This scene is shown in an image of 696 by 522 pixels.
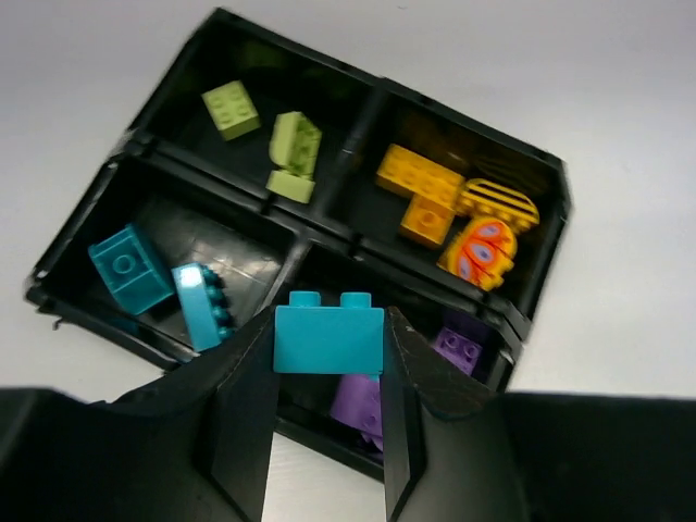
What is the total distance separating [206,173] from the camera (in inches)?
10.96

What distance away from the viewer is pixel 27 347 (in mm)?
325

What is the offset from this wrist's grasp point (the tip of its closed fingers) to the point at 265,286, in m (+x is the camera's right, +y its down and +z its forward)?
(-0.057, -0.002, 0.190)

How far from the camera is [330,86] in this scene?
12.63 inches

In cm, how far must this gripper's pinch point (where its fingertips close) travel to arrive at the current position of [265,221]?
14.2

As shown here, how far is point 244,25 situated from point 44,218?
0.23 m

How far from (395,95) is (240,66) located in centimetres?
14.3

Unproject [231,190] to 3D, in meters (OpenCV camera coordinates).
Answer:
(-0.073, -0.050, 0.277)

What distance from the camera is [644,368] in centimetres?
34.0

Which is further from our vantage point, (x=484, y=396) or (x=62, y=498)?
(x=484, y=396)

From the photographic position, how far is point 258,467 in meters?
0.11

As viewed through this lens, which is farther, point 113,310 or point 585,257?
point 585,257

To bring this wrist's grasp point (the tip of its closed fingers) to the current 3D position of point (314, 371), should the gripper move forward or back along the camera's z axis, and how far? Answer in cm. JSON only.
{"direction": "back", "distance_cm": 2.7}

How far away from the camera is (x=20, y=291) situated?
33.4cm

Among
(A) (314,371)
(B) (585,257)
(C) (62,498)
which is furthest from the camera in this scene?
(B) (585,257)

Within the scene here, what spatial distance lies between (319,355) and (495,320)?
176 millimetres

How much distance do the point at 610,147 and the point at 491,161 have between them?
0.15 m

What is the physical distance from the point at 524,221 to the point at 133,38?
385mm

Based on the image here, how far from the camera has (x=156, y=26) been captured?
0.40 metres

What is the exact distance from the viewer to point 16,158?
1.180 ft

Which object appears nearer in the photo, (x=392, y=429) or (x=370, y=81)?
(x=392, y=429)

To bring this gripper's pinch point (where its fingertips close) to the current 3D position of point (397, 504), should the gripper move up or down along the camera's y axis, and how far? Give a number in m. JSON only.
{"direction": "down", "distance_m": 0.031}

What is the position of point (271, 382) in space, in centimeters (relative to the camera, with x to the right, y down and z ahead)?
(-2.1, 3.3, 12.3)

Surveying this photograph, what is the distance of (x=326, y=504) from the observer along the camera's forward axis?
30.9 cm

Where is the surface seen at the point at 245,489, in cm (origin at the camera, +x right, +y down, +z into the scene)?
(-2.2, 4.9, 9.4)

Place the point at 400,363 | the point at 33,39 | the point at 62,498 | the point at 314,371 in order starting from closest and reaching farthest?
the point at 62,498, the point at 400,363, the point at 314,371, the point at 33,39

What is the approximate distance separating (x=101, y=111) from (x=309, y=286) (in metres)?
0.24
